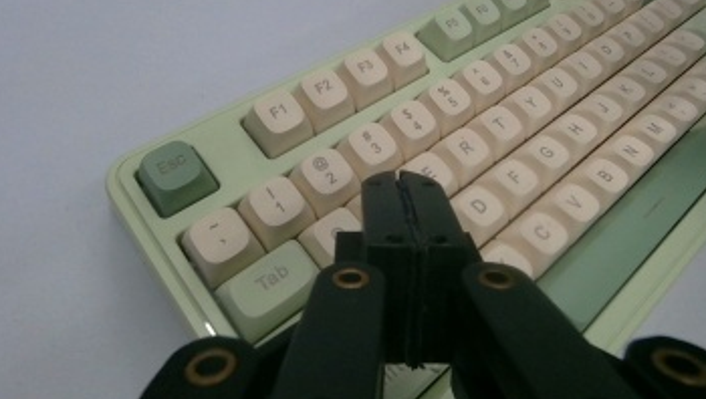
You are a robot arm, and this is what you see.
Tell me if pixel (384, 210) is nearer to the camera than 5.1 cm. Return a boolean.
false
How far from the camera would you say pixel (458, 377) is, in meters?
0.075 m
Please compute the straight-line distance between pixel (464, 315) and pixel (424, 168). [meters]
0.085 m
